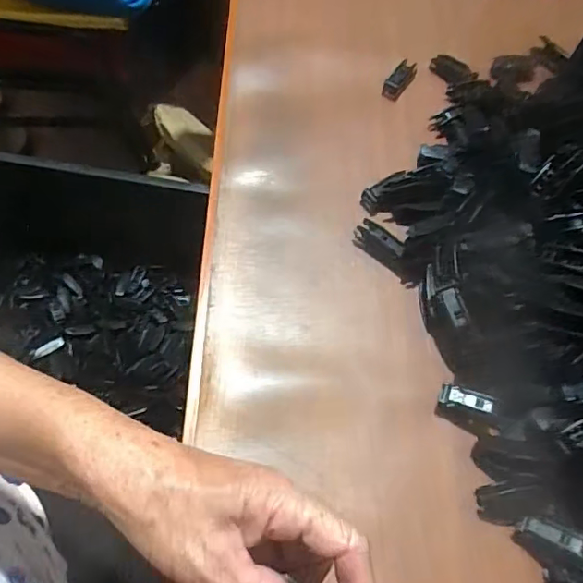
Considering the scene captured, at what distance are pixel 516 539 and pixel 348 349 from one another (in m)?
0.16

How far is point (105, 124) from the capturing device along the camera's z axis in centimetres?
96.0

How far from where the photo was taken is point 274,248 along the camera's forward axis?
421 mm

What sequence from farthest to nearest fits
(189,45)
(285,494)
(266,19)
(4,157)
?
1. (189,45)
2. (4,157)
3. (266,19)
4. (285,494)

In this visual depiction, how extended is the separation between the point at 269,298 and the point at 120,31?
0.68 m

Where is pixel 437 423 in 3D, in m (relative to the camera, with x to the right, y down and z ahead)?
(0.103, 0.093, 0.373)

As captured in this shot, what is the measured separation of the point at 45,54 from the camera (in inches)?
33.09

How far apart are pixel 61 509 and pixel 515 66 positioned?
0.61 metres

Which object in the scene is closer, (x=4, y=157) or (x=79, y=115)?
(x=4, y=157)

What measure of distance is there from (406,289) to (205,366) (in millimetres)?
170

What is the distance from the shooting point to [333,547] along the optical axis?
9.03 inches

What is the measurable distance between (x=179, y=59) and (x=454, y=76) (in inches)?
21.46

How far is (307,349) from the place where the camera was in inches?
15.14

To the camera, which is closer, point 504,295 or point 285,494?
point 285,494

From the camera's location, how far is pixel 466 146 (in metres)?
0.46

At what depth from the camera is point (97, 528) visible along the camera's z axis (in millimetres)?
414

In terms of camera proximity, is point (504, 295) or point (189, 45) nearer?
point (504, 295)

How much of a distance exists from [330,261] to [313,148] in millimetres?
123

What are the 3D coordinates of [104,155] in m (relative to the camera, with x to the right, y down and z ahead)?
(-0.369, -0.269, 1.023)

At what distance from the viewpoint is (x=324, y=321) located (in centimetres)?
39.9

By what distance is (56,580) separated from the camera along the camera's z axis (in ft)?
1.23

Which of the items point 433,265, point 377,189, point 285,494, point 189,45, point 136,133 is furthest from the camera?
point 136,133

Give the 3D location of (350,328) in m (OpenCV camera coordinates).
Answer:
(0.045, 0.028, 0.401)
